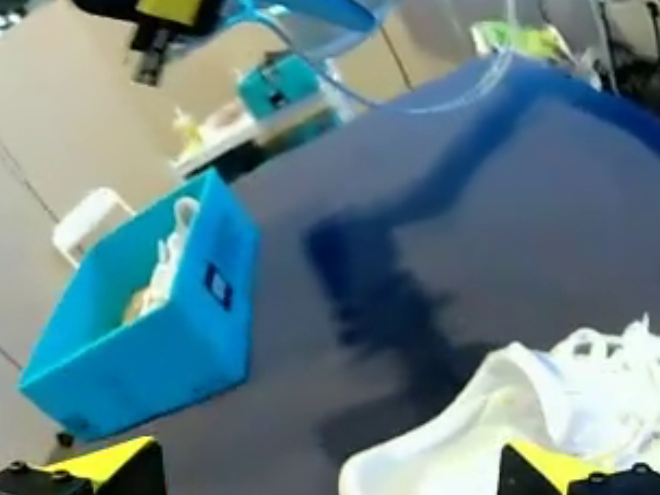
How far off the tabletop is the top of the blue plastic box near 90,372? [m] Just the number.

0.138

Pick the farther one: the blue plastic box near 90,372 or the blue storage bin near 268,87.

blue storage bin

